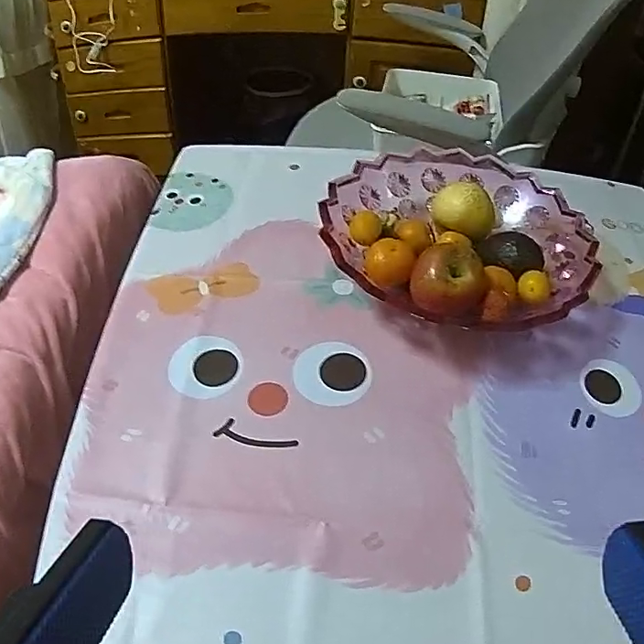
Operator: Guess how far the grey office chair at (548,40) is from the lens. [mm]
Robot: about 797 mm
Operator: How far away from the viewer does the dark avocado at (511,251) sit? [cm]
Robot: about 51.7 cm
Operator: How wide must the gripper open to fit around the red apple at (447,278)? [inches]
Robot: about 2.6 in
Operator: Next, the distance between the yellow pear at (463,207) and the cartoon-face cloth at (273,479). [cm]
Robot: about 31.7 cm
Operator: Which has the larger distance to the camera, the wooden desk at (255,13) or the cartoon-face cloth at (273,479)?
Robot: the wooden desk
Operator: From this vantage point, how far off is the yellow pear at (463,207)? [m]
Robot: about 0.537 m
